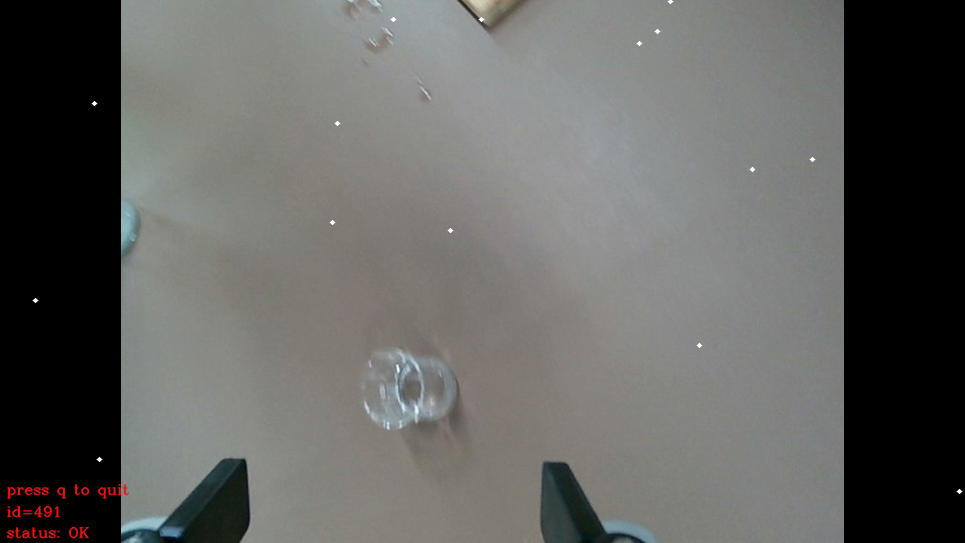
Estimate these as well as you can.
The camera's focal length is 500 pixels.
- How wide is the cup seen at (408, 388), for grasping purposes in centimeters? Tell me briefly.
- Roughly 5.5cm.
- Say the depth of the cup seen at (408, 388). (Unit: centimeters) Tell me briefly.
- 37.1cm from the camera.
